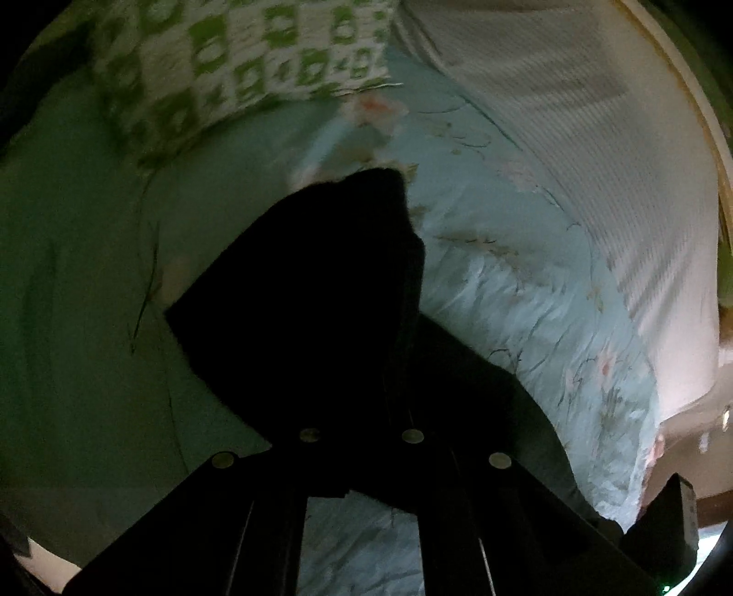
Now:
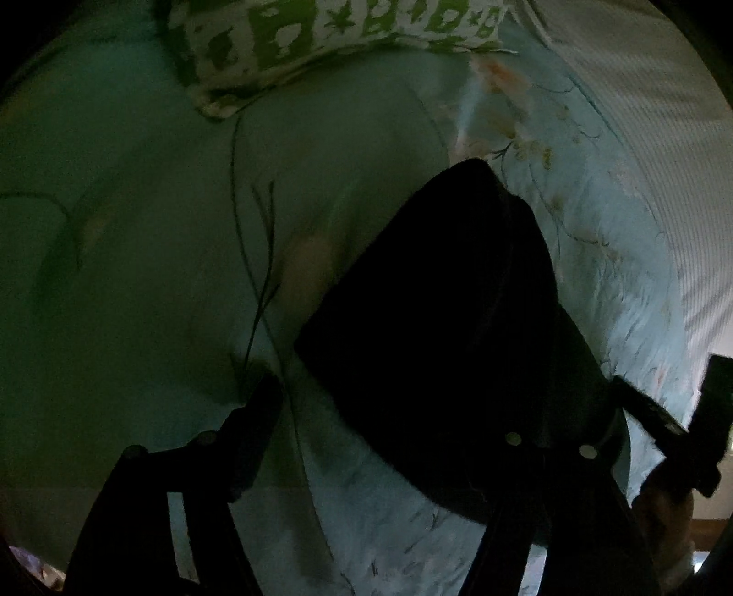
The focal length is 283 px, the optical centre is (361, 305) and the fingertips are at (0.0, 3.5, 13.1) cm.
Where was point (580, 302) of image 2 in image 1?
[445, 296]
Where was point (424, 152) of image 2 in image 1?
[265, 189]
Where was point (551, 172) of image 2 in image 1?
[414, 184]
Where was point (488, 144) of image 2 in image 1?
[334, 172]
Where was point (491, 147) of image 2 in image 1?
[337, 174]
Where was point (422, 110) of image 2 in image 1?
[273, 156]
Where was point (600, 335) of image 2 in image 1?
[485, 326]
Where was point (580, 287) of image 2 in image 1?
[443, 282]
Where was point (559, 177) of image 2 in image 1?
[424, 188]
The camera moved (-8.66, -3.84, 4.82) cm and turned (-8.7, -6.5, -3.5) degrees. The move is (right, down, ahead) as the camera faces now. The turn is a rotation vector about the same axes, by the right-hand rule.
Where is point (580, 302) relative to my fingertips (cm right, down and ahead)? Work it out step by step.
In image 1: (445, 296)
Lens distortion: too large to triangulate
Depth ~ 19.9 cm
Right of the camera ~ 19.9 cm
Down from the camera ~ -0.3 cm
Offset = (right, down, depth) - fingertips = (19.9, -0.3, 19.9) - (0.0, 3.5, 13.1) = (19.9, -3.8, 6.8) cm
If I closed now, would that point be between the fingertips? no
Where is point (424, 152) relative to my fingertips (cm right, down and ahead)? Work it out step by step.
In image 1: (265, 189)
Lens distortion: too large to triangulate
Depth ~ 15.3 cm
Right of the camera ~ 3.9 cm
Down from the camera ~ -9.5 cm
Offset = (right, down, depth) - fingertips = (3.9, -9.5, 15.3) - (0.0, 3.5, 13.1) = (3.9, -13.0, 2.2) cm
If I closed now, would that point be between the fingertips? no
